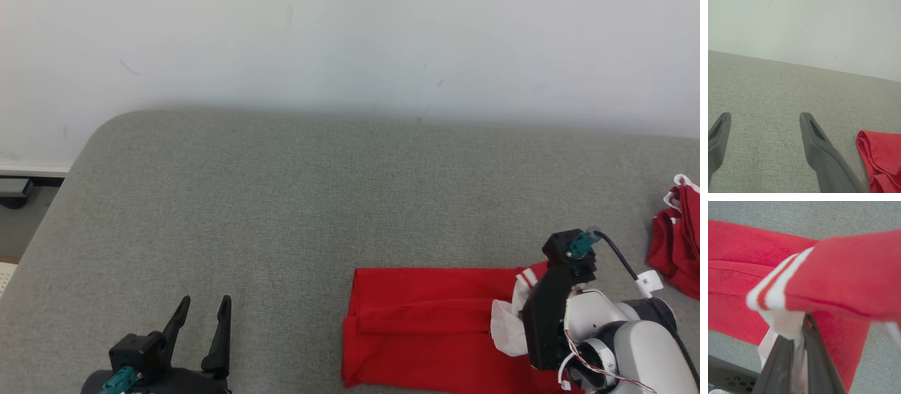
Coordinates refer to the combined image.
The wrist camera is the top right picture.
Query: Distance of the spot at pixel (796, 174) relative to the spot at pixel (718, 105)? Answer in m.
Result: ~0.147 meters
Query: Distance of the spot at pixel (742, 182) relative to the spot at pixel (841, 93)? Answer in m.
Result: ~0.256 meters
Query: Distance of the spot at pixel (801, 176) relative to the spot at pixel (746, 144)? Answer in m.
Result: ~0.074 meters
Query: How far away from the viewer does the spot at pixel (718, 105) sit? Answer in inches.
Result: Estimated at 9.5 inches.
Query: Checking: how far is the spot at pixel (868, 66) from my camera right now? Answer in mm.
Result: 693 millimeters, roughly.
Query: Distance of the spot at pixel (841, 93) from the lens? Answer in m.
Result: 0.368 meters or so.
